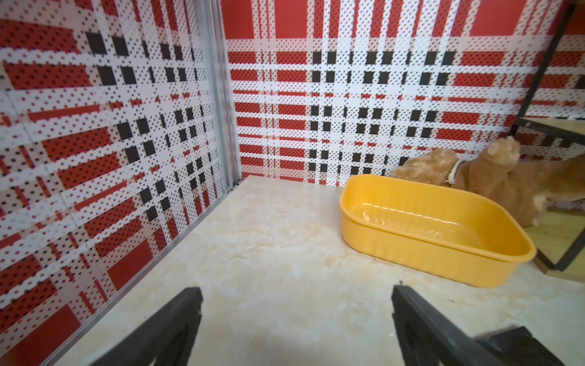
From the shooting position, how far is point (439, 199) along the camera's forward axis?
38.5 cm

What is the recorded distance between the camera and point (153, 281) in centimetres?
28.0

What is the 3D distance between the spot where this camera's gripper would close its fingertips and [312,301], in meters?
0.184

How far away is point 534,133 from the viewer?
1.380ft

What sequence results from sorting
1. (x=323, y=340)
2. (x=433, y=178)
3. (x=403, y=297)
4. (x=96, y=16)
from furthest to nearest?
(x=433, y=178) > (x=96, y=16) > (x=323, y=340) > (x=403, y=297)

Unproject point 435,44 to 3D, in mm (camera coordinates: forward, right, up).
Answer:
(384, 264, 239)

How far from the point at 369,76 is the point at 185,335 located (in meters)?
0.478

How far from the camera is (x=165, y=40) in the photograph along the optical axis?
0.344m

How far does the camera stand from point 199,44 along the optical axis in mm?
423

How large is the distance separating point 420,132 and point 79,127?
22.82 inches

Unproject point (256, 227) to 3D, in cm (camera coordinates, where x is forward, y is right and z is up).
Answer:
(37.9, -7.1, -8.0)

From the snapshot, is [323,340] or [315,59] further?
[315,59]

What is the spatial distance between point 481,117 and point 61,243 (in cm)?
71.4

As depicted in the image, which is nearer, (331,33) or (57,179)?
(57,179)

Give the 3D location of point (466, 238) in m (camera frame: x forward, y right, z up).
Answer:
(0.360, 0.302, -0.094)

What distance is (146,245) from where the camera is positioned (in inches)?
13.90

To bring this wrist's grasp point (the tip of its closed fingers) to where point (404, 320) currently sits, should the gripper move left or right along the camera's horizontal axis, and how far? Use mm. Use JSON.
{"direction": "right", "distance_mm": 46}

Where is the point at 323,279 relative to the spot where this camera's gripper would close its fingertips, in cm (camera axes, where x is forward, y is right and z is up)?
(18.8, 3.9, -7.7)

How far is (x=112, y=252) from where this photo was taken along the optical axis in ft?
0.984

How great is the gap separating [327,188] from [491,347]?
355 mm

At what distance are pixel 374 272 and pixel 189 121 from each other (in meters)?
0.427

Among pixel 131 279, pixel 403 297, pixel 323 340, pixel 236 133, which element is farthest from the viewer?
pixel 236 133

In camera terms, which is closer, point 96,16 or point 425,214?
point 96,16

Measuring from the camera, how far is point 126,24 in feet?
0.923

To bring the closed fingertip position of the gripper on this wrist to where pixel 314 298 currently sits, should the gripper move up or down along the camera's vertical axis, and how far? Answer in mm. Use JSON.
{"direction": "down", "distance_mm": 88}

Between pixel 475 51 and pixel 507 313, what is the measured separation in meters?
0.403

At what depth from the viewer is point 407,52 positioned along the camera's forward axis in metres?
0.397
